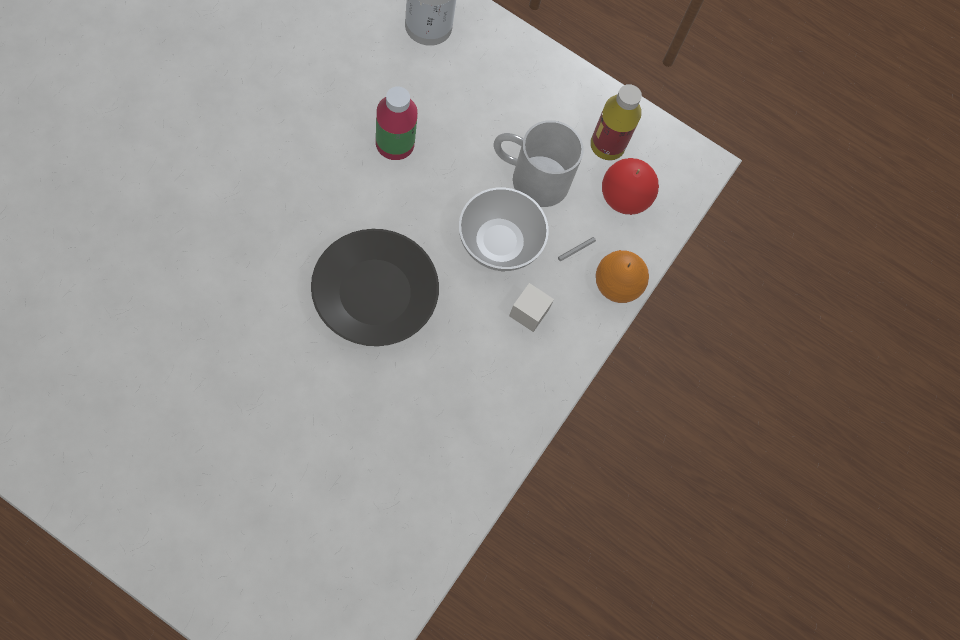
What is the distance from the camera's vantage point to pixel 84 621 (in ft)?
6.524

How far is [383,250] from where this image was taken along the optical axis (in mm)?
1298

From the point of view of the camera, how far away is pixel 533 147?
1.352 m

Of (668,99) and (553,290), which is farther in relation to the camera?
(668,99)

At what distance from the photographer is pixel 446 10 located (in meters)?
1.368

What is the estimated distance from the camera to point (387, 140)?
131.5 cm

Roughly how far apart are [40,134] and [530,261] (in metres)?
0.659

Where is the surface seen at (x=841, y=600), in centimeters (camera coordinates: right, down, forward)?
(78.0, 60.5, 217.4)

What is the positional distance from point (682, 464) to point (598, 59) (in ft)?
3.513

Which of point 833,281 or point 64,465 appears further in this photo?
point 833,281

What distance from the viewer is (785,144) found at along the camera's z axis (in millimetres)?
2580

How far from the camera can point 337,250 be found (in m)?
1.281

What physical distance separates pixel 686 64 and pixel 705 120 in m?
0.171

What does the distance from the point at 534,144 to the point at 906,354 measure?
145.4 cm

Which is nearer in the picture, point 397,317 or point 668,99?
point 397,317

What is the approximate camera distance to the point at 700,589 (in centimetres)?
214.8

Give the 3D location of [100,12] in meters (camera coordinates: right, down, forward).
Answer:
(-0.523, -0.424, 1.388)
